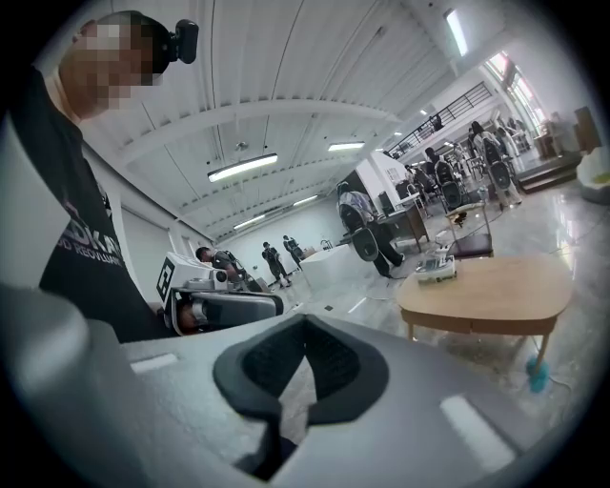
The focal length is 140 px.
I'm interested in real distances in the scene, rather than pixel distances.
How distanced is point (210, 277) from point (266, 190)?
4.309m

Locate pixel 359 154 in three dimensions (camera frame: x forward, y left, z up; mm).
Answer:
(4375, -1834, 3086)

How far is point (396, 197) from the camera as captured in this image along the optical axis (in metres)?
4.086

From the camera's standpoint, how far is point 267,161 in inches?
89.64

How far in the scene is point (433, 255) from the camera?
1.731 metres

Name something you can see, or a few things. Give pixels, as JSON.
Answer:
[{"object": "table", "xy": [491, 290]}]

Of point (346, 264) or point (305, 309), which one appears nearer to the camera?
point (305, 309)

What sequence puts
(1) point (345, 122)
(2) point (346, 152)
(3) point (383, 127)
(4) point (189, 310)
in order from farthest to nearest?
1. (2) point (346, 152)
2. (3) point (383, 127)
3. (1) point (345, 122)
4. (4) point (189, 310)

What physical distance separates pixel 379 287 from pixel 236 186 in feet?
11.496

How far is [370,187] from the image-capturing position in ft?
16.164

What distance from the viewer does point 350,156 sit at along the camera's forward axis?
4.353 metres

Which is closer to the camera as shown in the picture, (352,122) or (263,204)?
(352,122)

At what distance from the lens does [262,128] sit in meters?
1.837

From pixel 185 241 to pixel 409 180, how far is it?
663.9cm

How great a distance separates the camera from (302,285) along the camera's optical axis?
156.93 inches

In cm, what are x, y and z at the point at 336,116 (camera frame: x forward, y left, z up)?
(224.1, -58.5, 247.8)

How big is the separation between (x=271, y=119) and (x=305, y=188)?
11.524 feet

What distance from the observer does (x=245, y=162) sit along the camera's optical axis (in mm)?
2030
